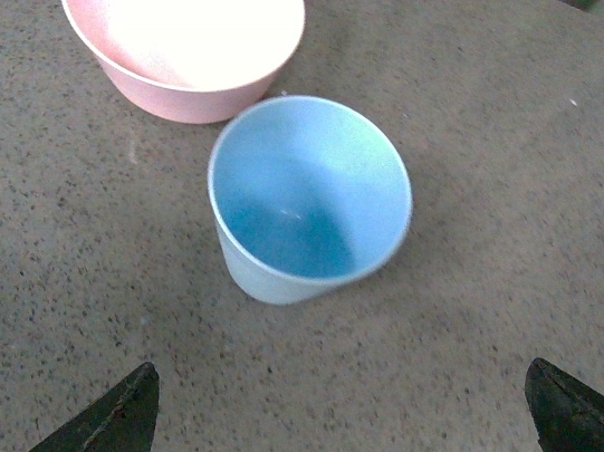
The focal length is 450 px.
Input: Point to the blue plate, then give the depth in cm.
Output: I can't find the blue plate in this picture.
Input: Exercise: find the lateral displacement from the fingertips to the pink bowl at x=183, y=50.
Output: Something like 8.0cm left.
